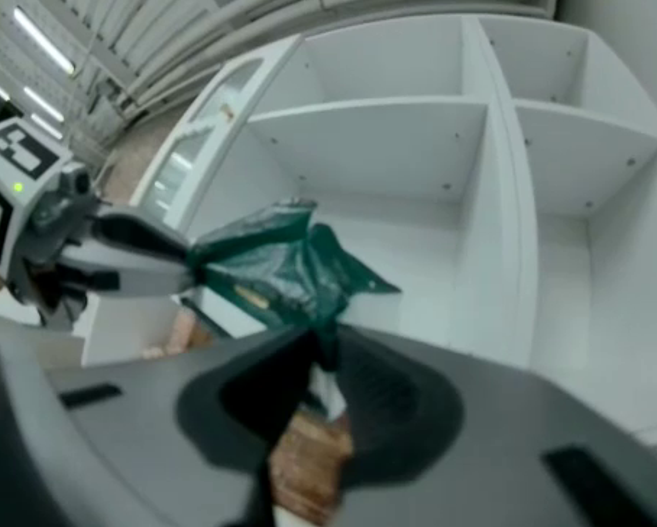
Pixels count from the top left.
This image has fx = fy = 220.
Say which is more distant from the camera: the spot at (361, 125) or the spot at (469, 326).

spot at (361, 125)

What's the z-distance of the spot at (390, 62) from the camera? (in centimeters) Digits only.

38.0

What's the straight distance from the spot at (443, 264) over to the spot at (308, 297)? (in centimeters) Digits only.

34.6

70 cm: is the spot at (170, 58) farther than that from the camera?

Yes

